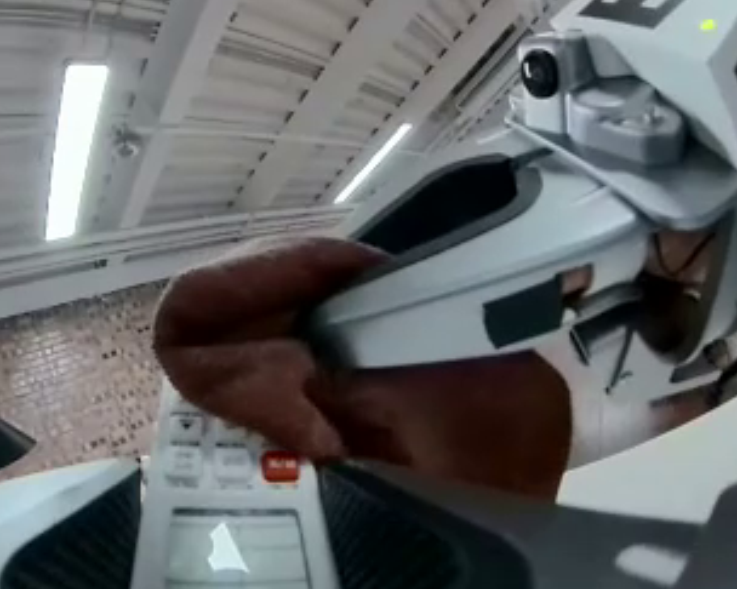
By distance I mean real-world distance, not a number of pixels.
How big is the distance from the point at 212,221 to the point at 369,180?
2.845 metres

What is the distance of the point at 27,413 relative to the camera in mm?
1630

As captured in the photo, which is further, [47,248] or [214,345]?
[47,248]

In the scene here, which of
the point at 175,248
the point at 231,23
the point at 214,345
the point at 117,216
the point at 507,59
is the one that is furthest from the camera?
the point at 507,59

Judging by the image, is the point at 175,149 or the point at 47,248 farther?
the point at 175,149

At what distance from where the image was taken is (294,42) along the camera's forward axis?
7.923 ft

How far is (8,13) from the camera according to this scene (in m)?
0.859

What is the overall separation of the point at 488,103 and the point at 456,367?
591.6 cm

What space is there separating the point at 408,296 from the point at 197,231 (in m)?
3.343

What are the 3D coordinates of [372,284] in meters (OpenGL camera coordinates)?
(0.001, 0.003, -0.112)

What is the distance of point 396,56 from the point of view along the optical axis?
11.123 ft

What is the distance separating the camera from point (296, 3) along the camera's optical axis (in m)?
2.118

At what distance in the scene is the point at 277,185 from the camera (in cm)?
354.3

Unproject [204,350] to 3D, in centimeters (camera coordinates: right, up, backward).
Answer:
(-4.2, -1.5, -9.0)

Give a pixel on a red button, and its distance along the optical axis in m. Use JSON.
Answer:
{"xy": [280, 466], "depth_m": 0.098}

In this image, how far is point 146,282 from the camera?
278.0cm

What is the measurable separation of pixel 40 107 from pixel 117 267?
62.09 inches

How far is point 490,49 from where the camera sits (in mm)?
4434
